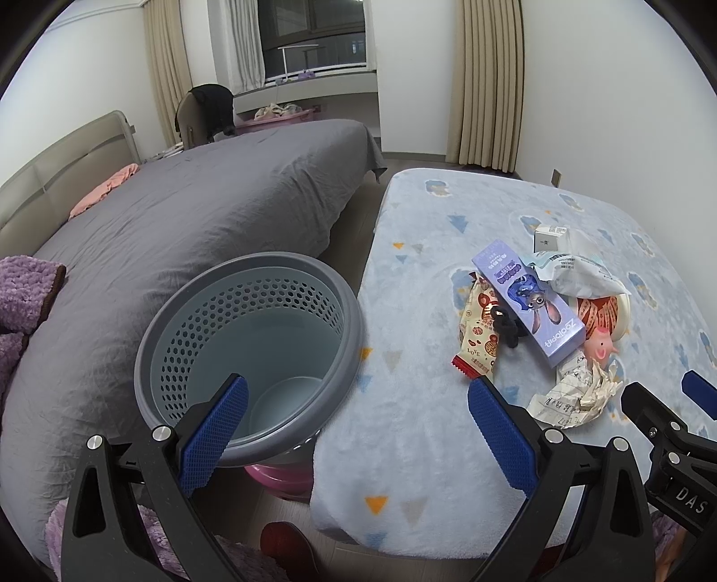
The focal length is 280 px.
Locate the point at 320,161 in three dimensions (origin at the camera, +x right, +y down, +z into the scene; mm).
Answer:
(-117, -417, 750)

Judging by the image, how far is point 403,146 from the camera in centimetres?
191.2

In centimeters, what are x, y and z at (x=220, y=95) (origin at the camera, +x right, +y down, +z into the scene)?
(-103.6, -153.6, 143.3)

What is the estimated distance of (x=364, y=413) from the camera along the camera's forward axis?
20.8 cm

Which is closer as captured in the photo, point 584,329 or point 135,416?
point 584,329

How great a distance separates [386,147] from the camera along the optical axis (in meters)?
1.959

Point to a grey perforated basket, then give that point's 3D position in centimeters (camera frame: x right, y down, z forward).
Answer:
(179, 358), at (-24.1, 7.9, 30.8)

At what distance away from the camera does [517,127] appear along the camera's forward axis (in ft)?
4.633

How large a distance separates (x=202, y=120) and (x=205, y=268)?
1.876m

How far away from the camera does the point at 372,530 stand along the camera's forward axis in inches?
5.51

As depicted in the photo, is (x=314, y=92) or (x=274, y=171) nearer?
(x=274, y=171)

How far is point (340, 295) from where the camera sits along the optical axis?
0.274m

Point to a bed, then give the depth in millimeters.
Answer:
(202, 202), 511 millimeters

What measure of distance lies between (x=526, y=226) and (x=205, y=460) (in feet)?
1.637

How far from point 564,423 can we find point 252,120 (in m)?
2.793

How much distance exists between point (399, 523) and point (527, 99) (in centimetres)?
212.4

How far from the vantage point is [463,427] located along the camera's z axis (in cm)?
19.1

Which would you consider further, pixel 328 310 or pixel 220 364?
pixel 220 364

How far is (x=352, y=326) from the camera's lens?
0.247 meters
